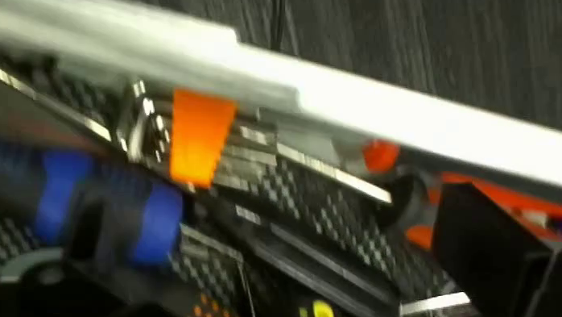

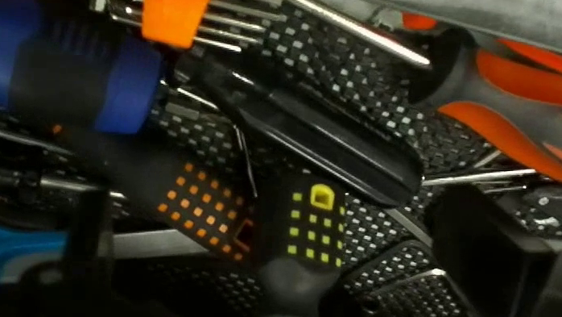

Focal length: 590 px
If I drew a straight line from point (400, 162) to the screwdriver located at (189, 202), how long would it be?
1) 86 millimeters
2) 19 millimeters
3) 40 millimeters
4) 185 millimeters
1) 86 millimeters

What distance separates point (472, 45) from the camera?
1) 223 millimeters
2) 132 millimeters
1) 223 millimeters

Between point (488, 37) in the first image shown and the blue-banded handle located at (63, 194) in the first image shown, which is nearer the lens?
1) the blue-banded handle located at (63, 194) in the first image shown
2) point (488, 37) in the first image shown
1) the blue-banded handle located at (63, 194) in the first image shown

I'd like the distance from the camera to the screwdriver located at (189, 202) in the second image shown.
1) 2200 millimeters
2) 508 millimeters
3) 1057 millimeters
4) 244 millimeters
4) 244 millimeters

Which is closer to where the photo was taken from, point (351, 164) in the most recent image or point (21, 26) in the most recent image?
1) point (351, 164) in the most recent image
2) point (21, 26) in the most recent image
2) point (21, 26) in the most recent image

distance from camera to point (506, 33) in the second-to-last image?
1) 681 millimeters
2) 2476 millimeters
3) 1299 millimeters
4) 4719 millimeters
3) 1299 millimeters

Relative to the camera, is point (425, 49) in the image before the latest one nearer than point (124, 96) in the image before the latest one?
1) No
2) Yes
1) No

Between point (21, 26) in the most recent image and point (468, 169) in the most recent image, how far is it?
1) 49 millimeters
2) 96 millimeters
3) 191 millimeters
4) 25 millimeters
3) 191 millimeters

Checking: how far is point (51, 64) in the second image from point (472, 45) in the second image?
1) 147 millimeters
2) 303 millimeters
1) 147 millimeters

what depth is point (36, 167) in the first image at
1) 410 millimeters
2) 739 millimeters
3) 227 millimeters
3) 227 millimeters

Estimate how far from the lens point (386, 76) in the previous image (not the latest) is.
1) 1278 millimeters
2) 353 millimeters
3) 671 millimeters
1) 1278 millimeters

